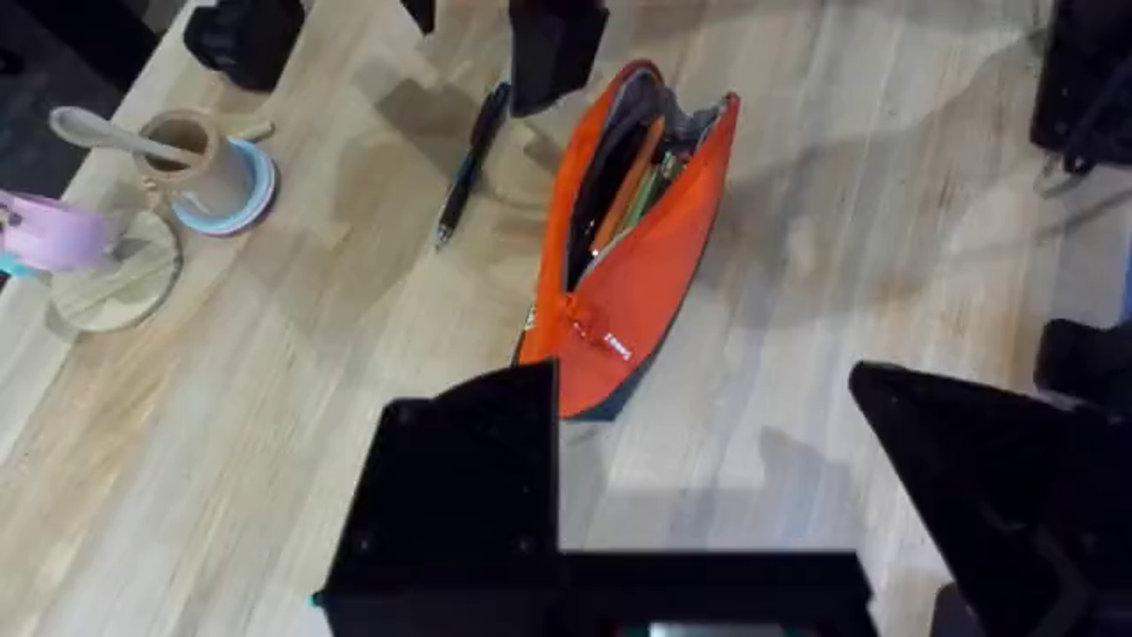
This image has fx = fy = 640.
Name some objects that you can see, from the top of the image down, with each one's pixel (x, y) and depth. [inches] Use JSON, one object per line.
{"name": "black pen", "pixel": [490, 117], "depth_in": 19.5}
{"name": "wooden spoon", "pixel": [84, 128], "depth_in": 16.3}
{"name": "orange pencil", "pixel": [641, 161], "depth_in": 17.0}
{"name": "light blue coaster", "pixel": [260, 163], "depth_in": 19.6}
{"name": "brown cup", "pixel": [221, 183], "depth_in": 18.2}
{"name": "green pencil", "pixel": [646, 186], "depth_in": 16.8}
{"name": "purple cup", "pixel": [45, 234], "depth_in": 15.1}
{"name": "round wooden coaster", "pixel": [144, 266], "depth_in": 19.2}
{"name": "orange pencil case", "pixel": [605, 317], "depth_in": 14.1}

